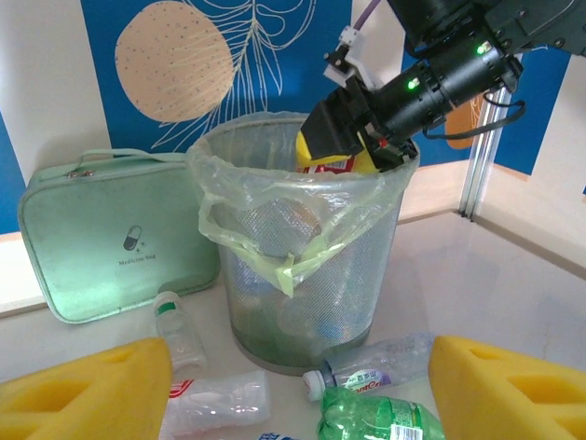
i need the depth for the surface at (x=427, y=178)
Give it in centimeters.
The depth is 87.6 centimeters.
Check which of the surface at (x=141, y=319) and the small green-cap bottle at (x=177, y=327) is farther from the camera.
The surface at (x=141, y=319) is more distant.
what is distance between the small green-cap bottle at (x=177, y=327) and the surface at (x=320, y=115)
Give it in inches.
Looks like 13.0 inches.
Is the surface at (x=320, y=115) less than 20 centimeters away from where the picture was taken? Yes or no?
no
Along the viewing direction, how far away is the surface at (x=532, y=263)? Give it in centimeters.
72.4 centimeters.
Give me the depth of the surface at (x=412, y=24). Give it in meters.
0.311 meters from the camera.
